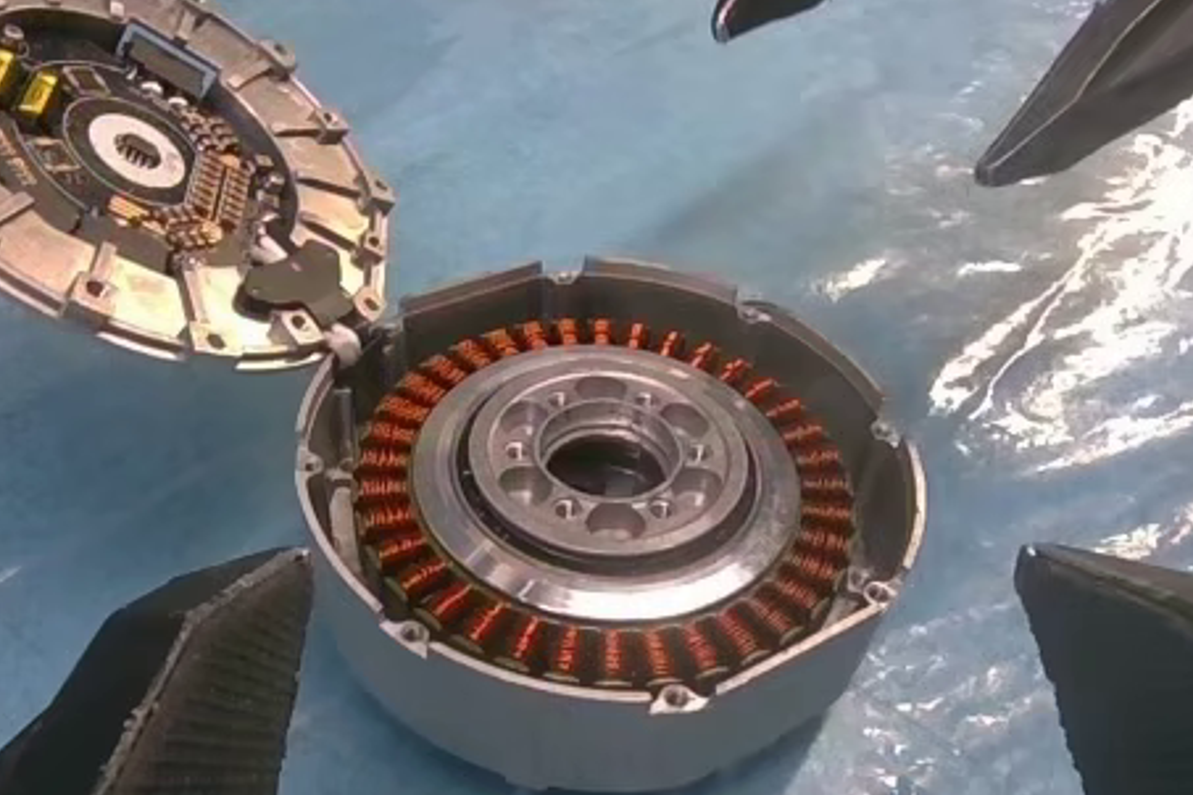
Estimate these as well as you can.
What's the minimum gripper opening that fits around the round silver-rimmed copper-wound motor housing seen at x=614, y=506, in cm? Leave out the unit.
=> 9
